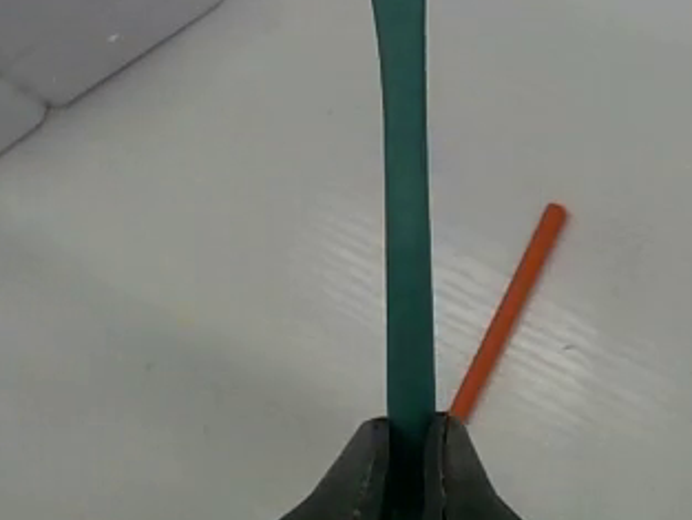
distance from the surface at (586, 299) to the surface at (242, 89) (cm): 16.0
the surface at (443, 326) z distance from camera (cm): 29.5
camera range to the surface at (346, 257) (cm): 31.6
which farther the surface at (586, 299) or the surface at (295, 98): surface at (295, 98)
depth of the surface at (292, 244) (cm): 32.6
camera range to the surface at (242, 89) (cm): 35.4
the surface at (133, 514) camera distance (cm): 31.9
